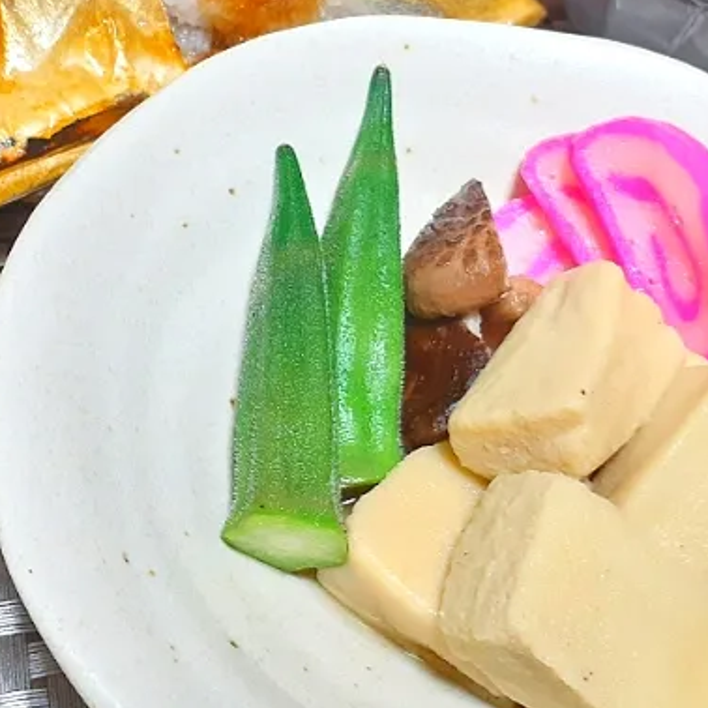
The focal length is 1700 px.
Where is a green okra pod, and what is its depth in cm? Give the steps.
Location: (287, 398)
Edge pixels: (287, 147), (287, 570)
Size in the image = 570 - 147 = 423 px
Real size ~ 7.4 cm
Distance from the camera = focal length * real size / size in the image = 1700 * 7.4 / 423 = 29.7 cm
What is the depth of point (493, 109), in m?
0.343
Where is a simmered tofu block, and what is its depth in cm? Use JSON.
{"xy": [590, 619], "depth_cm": 26.1}
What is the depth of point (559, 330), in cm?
29.3
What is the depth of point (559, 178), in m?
0.335
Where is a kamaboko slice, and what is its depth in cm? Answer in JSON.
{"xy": [678, 233], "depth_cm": 32.8}
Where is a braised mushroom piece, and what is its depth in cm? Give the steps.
Location: (456, 259)
Edge pixels: (433, 319), (482, 186)
Size in the image = sqrt((482 - 433)**2 + (319 - 186)**2) = 142 px
Real size ~ 2.7 cm
Distance from the camera = focal length * real size / size in the image = 1700 * 2.7 / 142 = 32.3 cm
